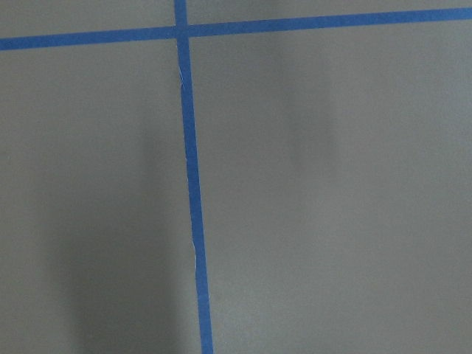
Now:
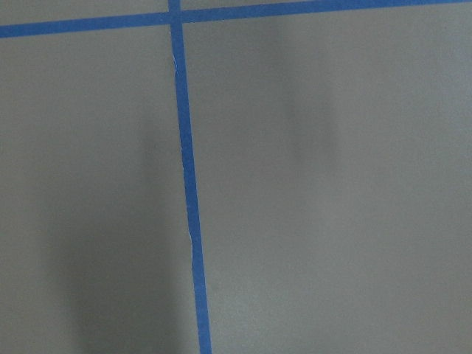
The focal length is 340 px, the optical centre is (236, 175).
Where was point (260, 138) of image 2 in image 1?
[264, 150]
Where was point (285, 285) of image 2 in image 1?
[287, 295]
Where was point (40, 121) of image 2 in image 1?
[47, 132]
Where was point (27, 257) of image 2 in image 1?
[33, 266]
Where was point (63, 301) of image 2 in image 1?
[68, 309]
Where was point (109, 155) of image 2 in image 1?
[115, 166]
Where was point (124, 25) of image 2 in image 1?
[131, 38]
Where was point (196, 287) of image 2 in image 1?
[199, 296]
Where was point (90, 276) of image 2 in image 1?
[95, 285]
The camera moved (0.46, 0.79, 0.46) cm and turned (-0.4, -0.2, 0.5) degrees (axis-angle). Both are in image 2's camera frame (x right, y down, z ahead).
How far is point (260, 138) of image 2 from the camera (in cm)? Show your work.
Same point in image 1: (264, 150)
Lens distortion: small
Without the rotation = (264, 150) rotated by (0.4, 0.2, -0.5) degrees = (265, 147)
Disparity in y = 147 - 138 = 9 px, too small to triangulate
Depth ≈ 29.4 cm
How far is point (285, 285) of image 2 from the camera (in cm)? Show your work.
Same point in image 1: (287, 295)
Lens distortion: small
Without the rotation = (287, 295) rotated by (0.4, 0.2, -0.5) degrees = (289, 292)
Disparity in y = 292 - 285 = 7 px, too small to triangulate
Depth ≈ 30.0 cm
